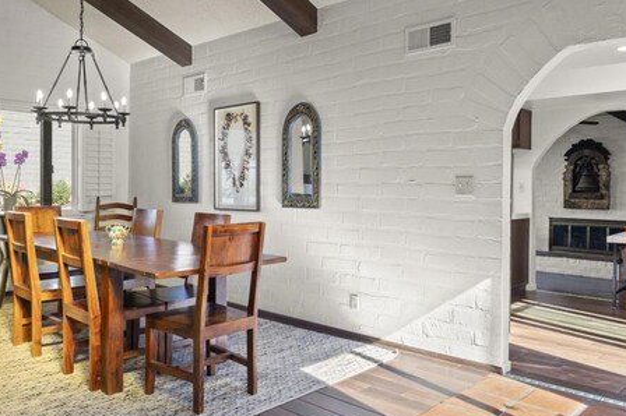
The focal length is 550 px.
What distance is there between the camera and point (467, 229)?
141 inches

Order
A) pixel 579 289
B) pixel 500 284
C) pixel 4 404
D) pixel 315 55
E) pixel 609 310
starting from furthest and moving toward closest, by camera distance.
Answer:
pixel 579 289 → pixel 609 310 → pixel 315 55 → pixel 500 284 → pixel 4 404

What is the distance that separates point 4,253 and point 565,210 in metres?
8.02

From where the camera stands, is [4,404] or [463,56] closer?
[4,404]

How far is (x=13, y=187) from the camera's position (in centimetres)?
571

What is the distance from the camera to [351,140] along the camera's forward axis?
4213 mm

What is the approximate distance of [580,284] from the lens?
7249mm

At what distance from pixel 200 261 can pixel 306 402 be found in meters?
0.96

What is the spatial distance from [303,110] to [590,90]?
2760 mm

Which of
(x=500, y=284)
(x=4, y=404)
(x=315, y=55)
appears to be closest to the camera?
(x=4, y=404)

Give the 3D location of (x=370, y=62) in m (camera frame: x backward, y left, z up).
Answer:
(-4.06, -0.43, 1.09)

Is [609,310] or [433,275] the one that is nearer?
[433,275]

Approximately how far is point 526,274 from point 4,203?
18.4 ft

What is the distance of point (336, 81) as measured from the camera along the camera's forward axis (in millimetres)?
4305

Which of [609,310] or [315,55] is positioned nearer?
[315,55]

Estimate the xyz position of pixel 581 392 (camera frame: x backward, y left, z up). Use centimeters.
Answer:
(-319, -153, -105)

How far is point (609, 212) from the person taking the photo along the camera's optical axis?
28.2 feet

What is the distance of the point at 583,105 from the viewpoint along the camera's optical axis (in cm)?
583

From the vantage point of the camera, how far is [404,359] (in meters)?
3.74

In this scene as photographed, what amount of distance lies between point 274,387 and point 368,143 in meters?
1.88

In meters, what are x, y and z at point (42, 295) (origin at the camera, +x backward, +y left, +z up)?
(-3.63, 1.79, -0.58)

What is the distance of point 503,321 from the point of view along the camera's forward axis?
3474 mm

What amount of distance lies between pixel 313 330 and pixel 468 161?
1.87m
